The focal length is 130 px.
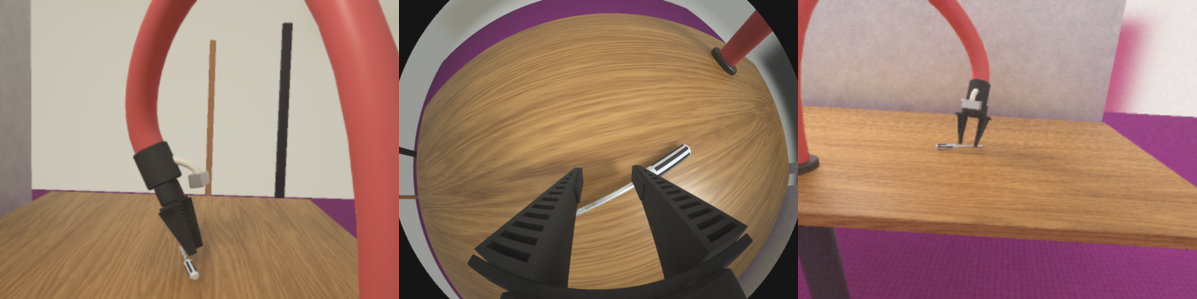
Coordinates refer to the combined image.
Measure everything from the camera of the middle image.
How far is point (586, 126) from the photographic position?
0.134m

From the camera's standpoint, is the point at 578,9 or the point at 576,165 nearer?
the point at 576,165

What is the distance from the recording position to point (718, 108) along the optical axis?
147 mm

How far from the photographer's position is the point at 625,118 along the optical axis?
137 millimetres

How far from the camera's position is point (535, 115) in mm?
135

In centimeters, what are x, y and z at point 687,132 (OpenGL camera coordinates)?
(11.2, 2.2, -13.7)

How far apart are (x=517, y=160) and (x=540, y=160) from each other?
30 mm

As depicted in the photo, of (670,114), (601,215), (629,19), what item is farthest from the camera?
(629,19)

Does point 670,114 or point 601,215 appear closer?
point 601,215

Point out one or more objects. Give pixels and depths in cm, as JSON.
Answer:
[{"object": "screwdriver", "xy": [655, 168], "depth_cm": 11.3}]

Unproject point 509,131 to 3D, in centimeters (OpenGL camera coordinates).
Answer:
(-10.6, 2.2, -13.1)

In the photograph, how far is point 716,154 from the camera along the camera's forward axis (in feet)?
0.435

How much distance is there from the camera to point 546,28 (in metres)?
0.173

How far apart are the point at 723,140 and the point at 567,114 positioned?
0.229 metres

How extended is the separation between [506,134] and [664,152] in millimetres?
185

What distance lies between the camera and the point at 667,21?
0.199m

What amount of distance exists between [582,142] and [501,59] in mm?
232

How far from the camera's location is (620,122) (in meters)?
0.136
